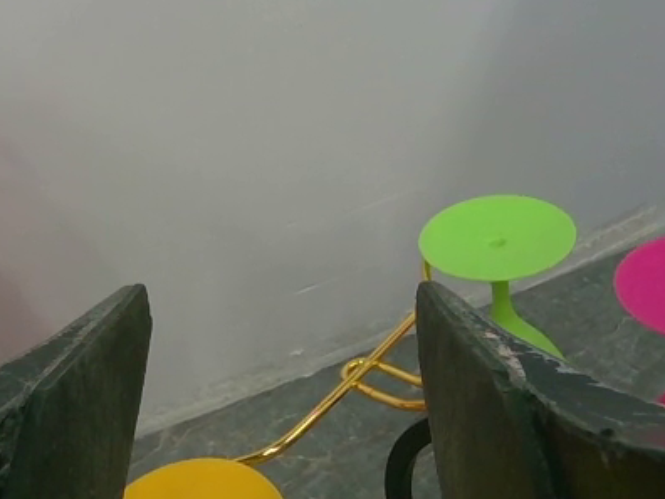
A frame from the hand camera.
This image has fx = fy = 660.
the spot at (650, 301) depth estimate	26.9cm
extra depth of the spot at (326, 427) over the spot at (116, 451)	46.1cm
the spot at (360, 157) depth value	53.9cm
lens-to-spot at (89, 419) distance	10.1cm
